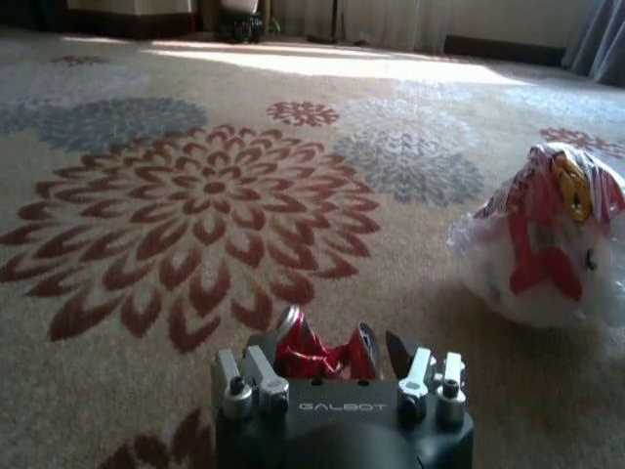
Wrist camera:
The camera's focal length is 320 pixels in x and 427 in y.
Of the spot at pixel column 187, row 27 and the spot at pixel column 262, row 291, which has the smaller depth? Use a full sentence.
When the spot at pixel column 187, row 27 and the spot at pixel column 262, row 291 are compared by distance to the camera, the closer is the spot at pixel column 262, row 291.
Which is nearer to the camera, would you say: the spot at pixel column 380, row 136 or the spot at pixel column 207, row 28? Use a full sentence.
Checking the spot at pixel column 380, row 136 against the spot at pixel column 207, row 28, the one with less depth is the spot at pixel column 380, row 136.
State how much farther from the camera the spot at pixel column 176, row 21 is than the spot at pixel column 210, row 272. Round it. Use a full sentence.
From the camera, the spot at pixel column 176, row 21 is more distant than the spot at pixel column 210, row 272 by 157 cm.
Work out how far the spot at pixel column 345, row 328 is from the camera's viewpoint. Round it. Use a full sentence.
The spot at pixel column 345, row 328 lies at roughly 32 cm from the camera.
